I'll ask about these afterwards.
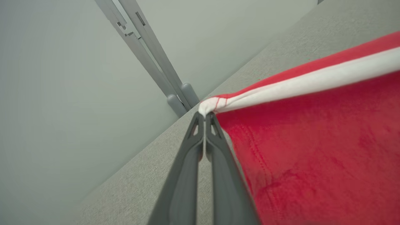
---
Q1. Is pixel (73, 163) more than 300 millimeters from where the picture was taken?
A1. Yes

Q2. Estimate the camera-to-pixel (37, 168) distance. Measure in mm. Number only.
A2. 398

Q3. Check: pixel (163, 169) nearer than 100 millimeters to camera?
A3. No

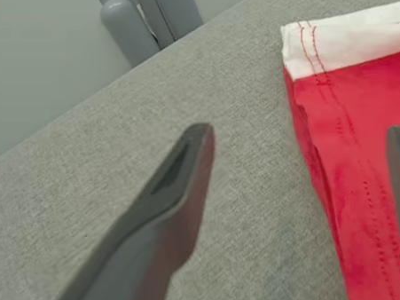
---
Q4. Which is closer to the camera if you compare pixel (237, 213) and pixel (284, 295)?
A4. pixel (284, 295)

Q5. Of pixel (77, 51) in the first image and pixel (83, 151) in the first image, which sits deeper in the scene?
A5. pixel (83, 151) in the first image

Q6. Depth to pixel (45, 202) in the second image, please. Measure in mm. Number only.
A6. 230

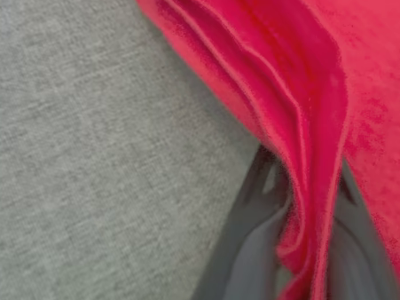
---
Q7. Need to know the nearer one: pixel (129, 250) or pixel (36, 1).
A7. pixel (129, 250)

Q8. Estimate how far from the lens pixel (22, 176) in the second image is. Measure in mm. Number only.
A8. 248

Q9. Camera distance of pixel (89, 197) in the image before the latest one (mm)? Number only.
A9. 220

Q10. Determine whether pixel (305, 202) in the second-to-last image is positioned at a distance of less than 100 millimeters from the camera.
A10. No

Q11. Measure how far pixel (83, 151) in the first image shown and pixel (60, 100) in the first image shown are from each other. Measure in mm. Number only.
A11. 161

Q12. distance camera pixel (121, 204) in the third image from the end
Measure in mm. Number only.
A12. 208

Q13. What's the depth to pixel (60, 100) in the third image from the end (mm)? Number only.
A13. 362

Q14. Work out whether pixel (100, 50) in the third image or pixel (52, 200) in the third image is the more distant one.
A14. pixel (100, 50) in the third image

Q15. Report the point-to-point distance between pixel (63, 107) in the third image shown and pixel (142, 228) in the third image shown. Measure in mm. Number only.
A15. 43

